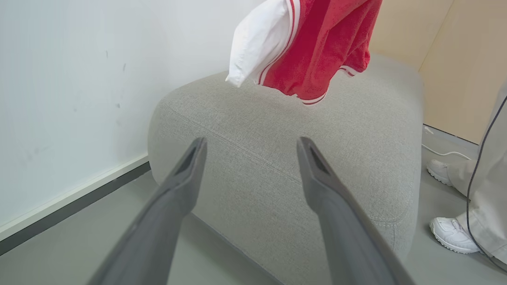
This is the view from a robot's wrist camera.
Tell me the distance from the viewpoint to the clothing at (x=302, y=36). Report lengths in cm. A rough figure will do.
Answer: 30 cm.
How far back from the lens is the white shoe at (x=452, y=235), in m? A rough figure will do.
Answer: 0.65 m.
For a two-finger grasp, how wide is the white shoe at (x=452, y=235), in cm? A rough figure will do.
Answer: 8 cm.
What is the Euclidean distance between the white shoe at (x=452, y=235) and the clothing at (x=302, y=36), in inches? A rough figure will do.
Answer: 30 in.
